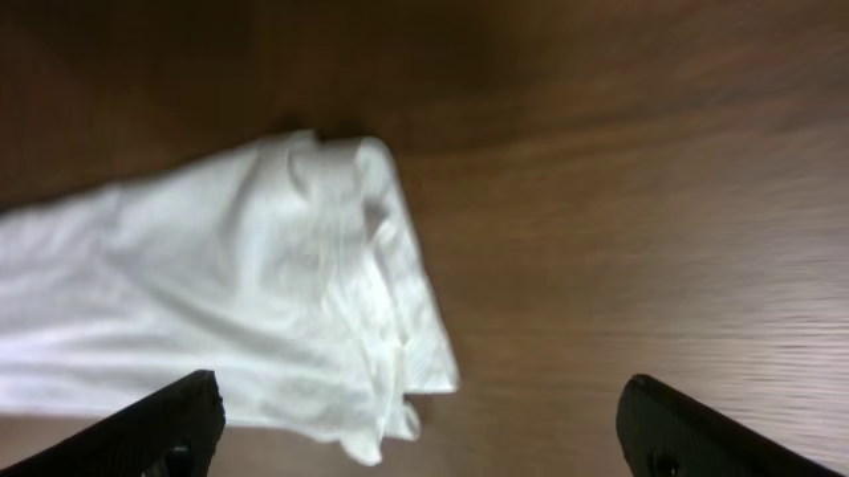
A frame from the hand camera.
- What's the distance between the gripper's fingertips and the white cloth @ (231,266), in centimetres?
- ~18.0 cm.
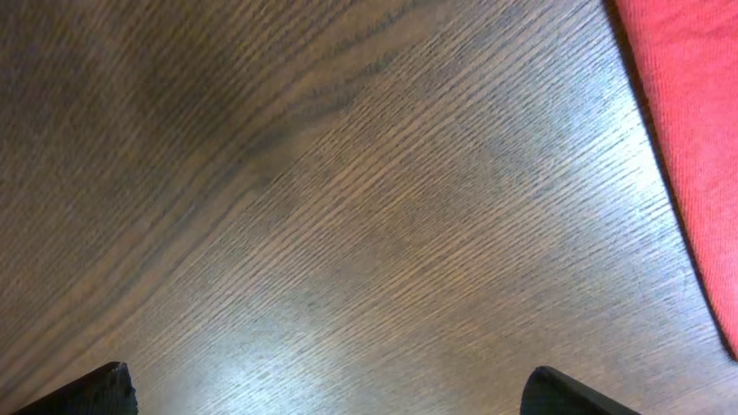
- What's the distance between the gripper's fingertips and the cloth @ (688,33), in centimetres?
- ~14.5 cm.
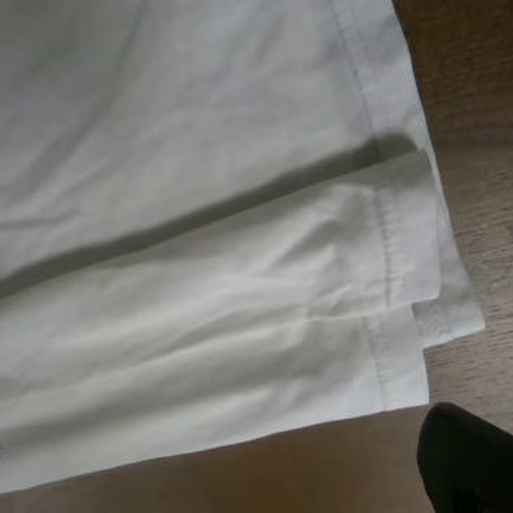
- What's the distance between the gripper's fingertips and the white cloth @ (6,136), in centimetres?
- ~15.6 cm.
